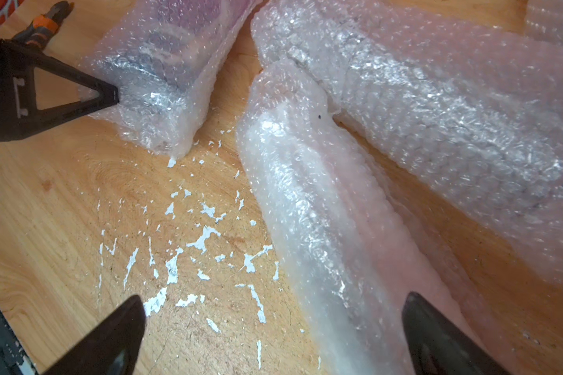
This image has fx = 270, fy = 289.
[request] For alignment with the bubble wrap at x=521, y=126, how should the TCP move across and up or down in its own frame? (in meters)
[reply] right by 0.133 meters; up by 0.038 meters
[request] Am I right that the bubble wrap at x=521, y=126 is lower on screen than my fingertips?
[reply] no
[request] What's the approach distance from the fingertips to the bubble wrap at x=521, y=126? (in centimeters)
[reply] 7.5 centimeters
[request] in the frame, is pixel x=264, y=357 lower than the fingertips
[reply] yes
